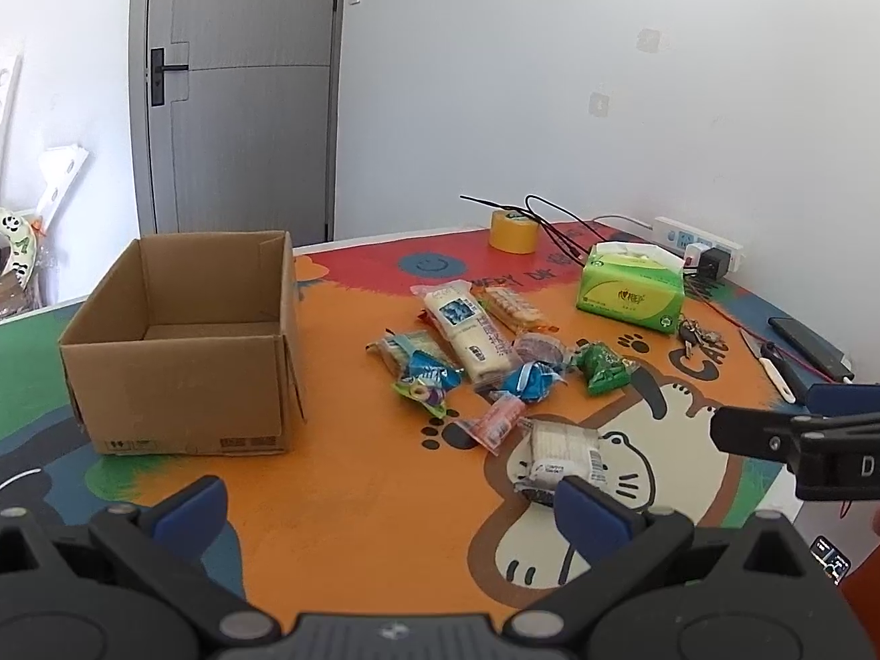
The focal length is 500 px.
object width the tape roll @ <515, 235> (millimetres): 75
the tape roll @ <515, 235> camera distance (millimetres): 743
the knife @ <774, 376> depth estimate (millimetres): 488
